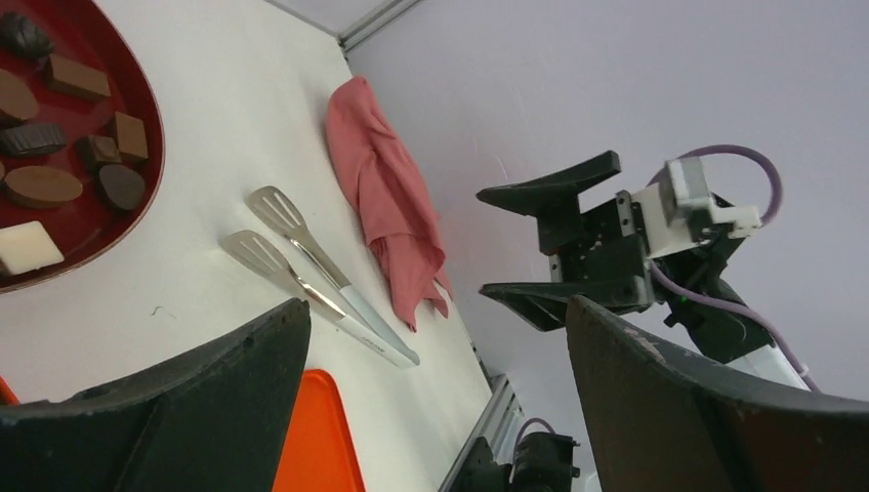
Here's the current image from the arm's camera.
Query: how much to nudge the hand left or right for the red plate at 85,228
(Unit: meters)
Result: 0.237 m left
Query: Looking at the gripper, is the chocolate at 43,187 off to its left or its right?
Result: left
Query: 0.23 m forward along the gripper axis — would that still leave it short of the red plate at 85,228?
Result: nope
